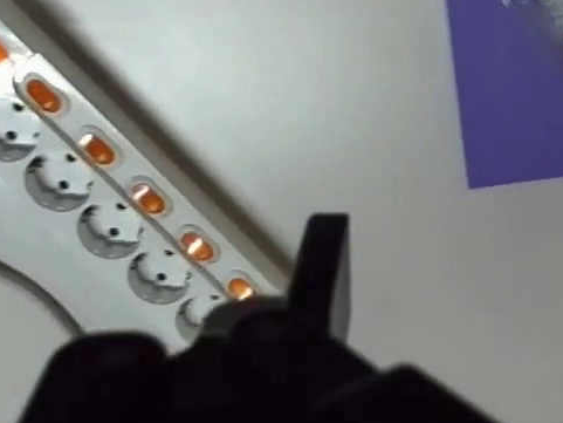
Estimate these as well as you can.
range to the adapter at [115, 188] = 54.3 cm
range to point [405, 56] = 53.0 cm
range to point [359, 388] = 9.7 cm
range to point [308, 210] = 57.6 cm
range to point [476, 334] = 60.5 cm
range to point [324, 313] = 12.8 cm
